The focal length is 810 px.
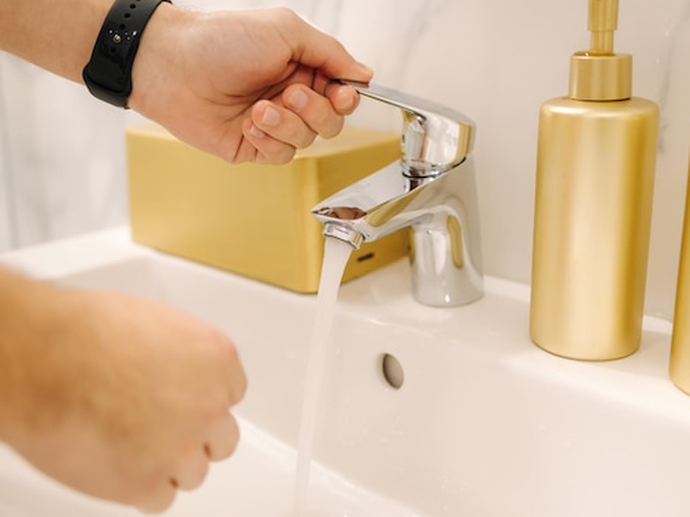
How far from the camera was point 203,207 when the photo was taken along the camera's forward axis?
2.25ft

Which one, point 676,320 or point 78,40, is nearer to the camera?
point 676,320

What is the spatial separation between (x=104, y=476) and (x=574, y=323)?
0.30 meters

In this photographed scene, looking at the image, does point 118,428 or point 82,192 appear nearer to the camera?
point 118,428

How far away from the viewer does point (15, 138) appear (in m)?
1.14

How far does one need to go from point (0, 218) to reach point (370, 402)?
2.76 feet

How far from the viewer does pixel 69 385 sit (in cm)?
28

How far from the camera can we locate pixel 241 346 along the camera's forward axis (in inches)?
26.0

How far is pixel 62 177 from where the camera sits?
3.52 ft

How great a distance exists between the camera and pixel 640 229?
1.56ft

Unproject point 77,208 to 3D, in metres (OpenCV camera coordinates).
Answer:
(-0.35, -0.07, 1.06)

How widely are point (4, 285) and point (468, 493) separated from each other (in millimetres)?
351

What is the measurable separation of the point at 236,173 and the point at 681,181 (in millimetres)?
331

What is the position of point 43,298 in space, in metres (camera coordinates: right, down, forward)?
(-0.11, 0.01, 0.29)

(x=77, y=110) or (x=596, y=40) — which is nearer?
(x=596, y=40)

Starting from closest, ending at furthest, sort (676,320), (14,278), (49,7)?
(14,278) < (676,320) < (49,7)

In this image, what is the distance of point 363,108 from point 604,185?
0.29 meters

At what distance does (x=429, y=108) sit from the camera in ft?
1.66

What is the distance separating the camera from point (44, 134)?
108 cm

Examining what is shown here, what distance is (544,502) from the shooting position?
494mm

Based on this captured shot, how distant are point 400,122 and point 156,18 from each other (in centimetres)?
21

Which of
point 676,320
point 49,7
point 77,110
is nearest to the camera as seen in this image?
point 676,320

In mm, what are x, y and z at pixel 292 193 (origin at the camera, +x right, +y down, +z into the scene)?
(-40, -49, 611)
